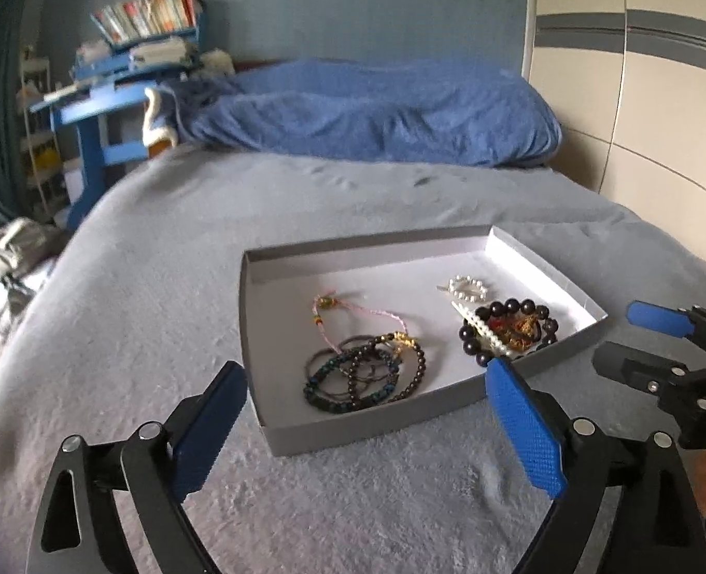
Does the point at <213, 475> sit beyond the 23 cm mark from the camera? no
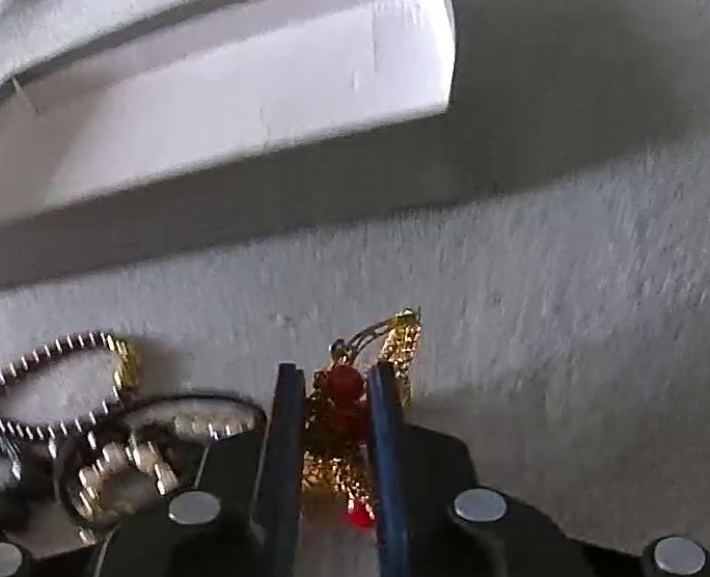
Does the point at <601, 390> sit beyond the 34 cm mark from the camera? no
